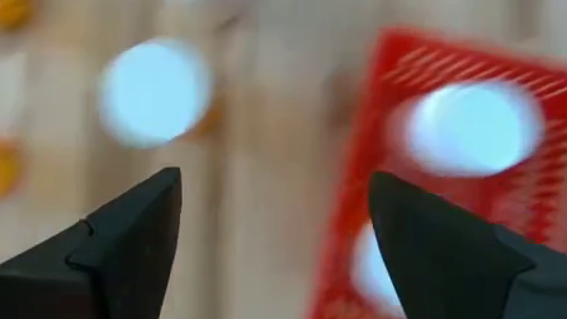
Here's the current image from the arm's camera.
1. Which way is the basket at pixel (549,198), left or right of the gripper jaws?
Right.
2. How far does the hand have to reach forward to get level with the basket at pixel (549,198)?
Approximately 9.2 cm.
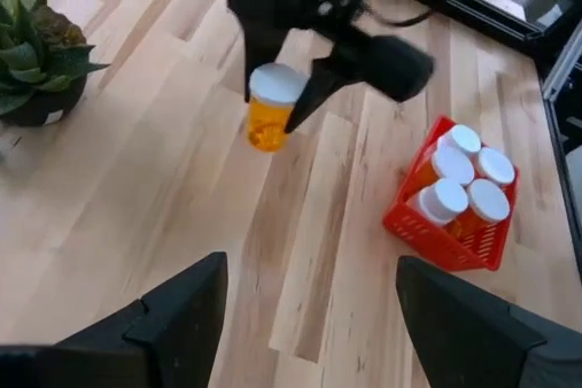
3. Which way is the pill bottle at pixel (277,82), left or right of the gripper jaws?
Left.
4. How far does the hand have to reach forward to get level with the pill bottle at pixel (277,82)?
Approximately 21.4 cm.
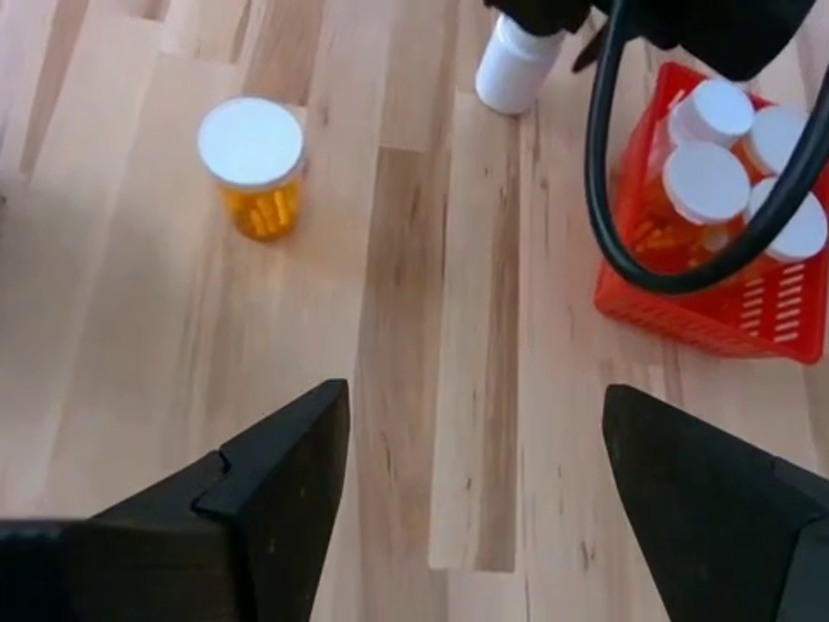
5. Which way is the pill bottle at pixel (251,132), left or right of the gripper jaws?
Left.
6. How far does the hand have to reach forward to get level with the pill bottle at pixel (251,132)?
Approximately 16.4 cm.
